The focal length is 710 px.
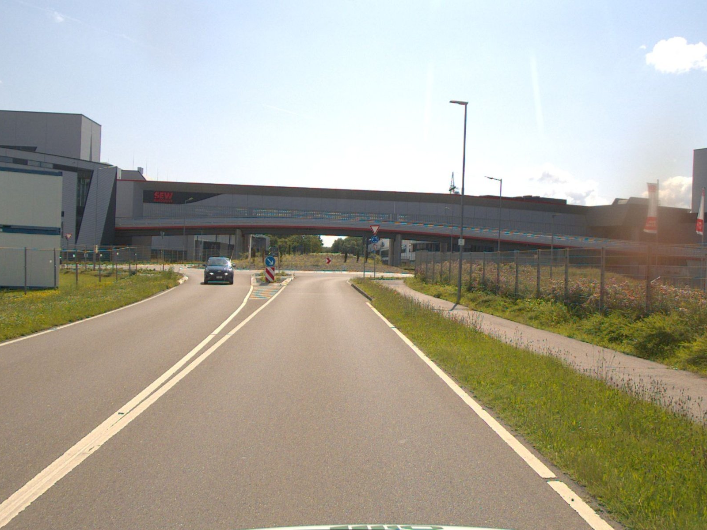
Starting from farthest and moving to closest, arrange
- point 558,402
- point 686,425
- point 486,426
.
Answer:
point 558,402 > point 486,426 > point 686,425

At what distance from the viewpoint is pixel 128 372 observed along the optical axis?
9.46 m

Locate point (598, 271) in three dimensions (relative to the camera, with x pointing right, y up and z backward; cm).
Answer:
(612, -15, -1787)

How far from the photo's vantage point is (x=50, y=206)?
115 ft

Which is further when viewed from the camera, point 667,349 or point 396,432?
point 667,349

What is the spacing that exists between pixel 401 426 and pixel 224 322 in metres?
10.9

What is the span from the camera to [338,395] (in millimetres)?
8001

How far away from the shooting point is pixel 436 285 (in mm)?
36251

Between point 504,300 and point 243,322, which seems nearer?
point 243,322

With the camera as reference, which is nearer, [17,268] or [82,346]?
[82,346]

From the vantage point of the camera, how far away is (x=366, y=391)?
8.25 metres

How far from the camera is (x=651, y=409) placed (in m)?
6.61

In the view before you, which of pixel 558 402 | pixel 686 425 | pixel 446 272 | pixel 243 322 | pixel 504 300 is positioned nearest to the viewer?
pixel 686 425

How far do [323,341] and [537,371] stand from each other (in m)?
5.33

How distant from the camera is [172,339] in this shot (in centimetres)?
1325

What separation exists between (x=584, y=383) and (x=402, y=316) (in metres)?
10.1

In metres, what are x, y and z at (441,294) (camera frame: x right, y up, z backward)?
(4.02, -1.31, -32.64)

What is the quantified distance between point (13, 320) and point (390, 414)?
34.6 ft

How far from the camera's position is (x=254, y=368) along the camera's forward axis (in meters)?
9.89

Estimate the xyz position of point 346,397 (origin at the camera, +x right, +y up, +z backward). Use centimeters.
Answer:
(-7, -140, -790)

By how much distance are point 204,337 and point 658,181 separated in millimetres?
56319

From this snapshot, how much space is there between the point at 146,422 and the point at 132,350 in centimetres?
515

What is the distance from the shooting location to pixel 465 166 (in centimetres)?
3001
